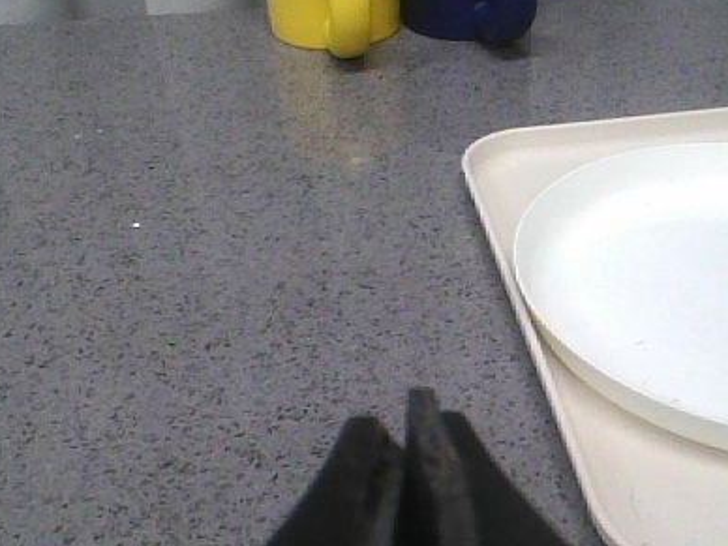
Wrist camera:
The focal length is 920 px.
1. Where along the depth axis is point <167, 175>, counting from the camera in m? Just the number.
0.462
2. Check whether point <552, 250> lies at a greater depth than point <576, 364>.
Yes
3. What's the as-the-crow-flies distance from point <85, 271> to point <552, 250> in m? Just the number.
0.197
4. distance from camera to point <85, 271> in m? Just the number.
0.396
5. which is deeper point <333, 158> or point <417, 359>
point <333, 158>
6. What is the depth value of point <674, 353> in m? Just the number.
0.326
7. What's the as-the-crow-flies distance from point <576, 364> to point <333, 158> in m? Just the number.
0.198
